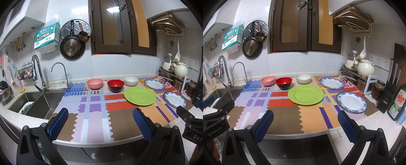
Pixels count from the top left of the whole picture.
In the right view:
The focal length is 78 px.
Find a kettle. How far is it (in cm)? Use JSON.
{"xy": [365, 69], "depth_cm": 43.3}
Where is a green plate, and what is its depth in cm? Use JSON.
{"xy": [305, 94], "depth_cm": 48.6}
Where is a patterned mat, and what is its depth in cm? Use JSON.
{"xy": [281, 114], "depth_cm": 34.1}
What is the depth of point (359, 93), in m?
0.51
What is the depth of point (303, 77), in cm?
68.1
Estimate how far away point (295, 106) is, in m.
0.40
